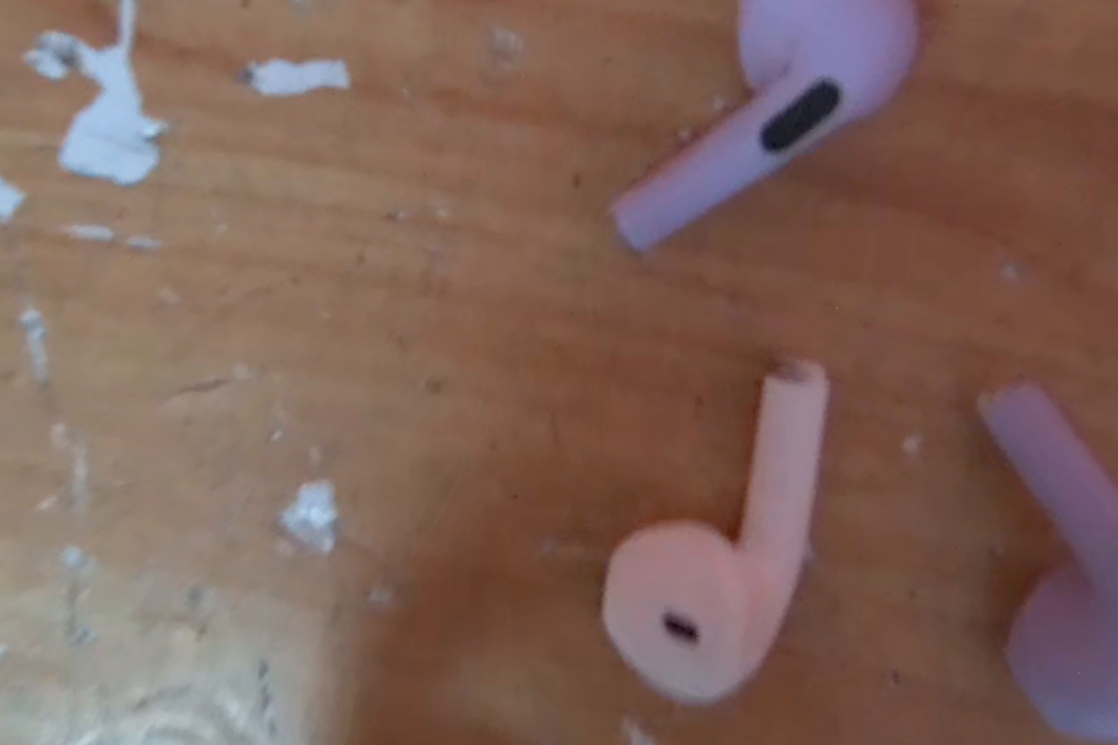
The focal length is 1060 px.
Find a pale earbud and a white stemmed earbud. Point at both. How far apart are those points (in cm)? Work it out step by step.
Pale earbud: at (693, 594), depth ≈ 10.0 cm
White stemmed earbud: at (1114, 660), depth ≈ 9.8 cm
Offset in the image plane ≈ 3.9 cm
Depth offset = 10.0 - 9.8 = 0.2 cm
Straight-line distance = √(offset in the image plane² + depth offset²) = √(3.9² + 0.2²) = 3.9 cm
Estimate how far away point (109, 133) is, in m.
0.11
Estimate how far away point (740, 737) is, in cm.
11.2
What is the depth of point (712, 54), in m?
0.11
